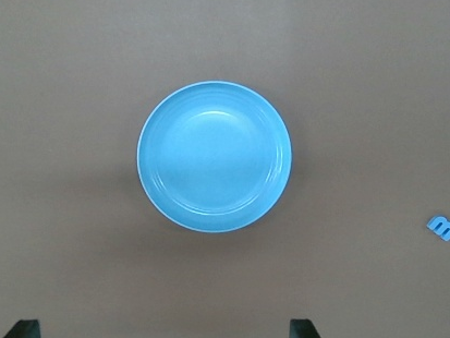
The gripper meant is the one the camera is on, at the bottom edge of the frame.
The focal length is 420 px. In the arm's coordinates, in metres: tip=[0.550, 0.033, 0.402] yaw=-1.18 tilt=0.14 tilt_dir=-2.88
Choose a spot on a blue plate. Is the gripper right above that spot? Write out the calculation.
Blue plate: at (214, 155)
Going straight down, the gripper lands at: (190, 147)
Gap right in the picture ≈ 0.031 m
Gap up in the picture ≈ -0.012 m
Picture right, in the arm's axes = (cos(yaw), sin(yaw)) = (cos(-1.18), sin(-1.18)) = (0.381, -0.925)
Picture up, in the arm's axes = (-sin(yaw), cos(yaw)) = (0.925, 0.381)
Move = gap right · picture right + gap up · picture up = 0.031 · (0.381, -0.925) + (-0.012) · (0.925, 0.381) = (0.001, -0.033) m
New position = tip + move = (0.550, 0.033) + (0.001, -0.033) = (0.551, 0.000) m
Length of the move = √(0.001² + (-0.033)²) = 0.033 m
Lined up (within 0.02 m)? 0.033 ≥ 0.02, so no
